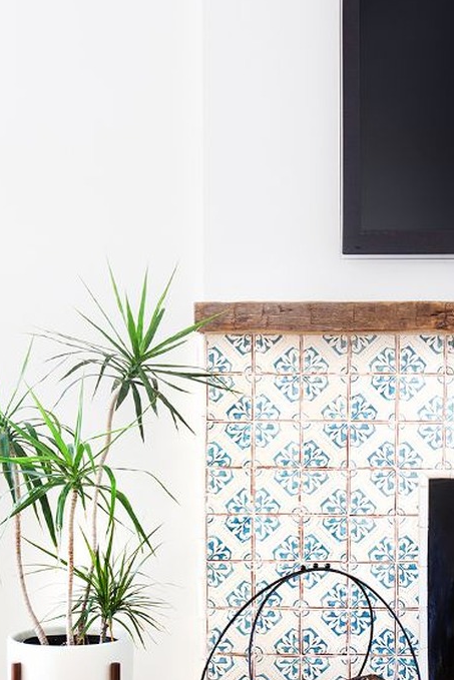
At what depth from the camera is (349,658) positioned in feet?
7.74

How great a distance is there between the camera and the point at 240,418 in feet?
8.00

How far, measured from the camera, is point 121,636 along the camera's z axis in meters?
2.43

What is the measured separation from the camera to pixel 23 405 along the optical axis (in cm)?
269

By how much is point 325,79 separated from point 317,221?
0.35m

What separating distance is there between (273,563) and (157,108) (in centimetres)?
124

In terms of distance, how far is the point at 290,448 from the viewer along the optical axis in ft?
7.95

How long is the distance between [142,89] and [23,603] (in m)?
1.42

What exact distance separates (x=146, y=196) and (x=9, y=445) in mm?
805

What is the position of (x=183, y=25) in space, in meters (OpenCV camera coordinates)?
(-0.11, -0.83, 2.72)

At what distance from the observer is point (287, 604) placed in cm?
238

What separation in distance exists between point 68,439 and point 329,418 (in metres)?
0.74

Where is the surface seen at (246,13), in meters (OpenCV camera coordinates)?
(0.05, -0.80, 2.51)

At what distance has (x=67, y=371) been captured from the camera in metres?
2.73

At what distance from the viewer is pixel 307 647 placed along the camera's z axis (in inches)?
93.3

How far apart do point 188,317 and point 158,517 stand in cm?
54

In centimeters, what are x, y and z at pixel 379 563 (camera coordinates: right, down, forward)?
(37, 55, 238)

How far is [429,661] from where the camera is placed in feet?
7.86
